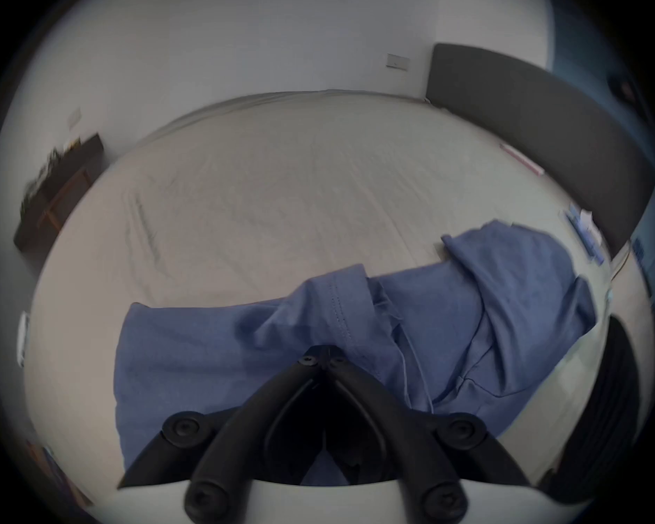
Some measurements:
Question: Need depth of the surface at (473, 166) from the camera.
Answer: From the lens, the surface at (473, 166) is about 31.4cm away.

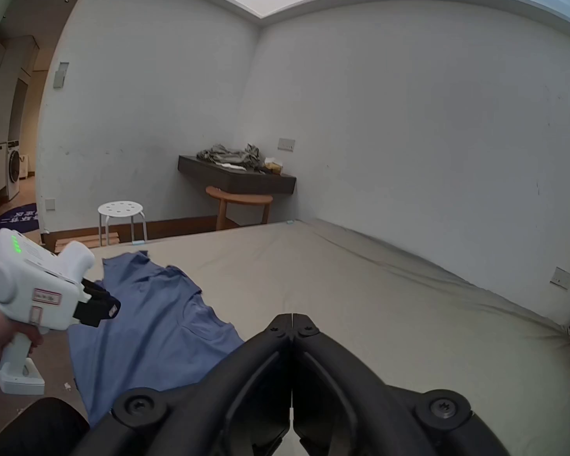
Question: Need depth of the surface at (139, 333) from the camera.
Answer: From the lens, the surface at (139, 333) is about 38.9cm away.

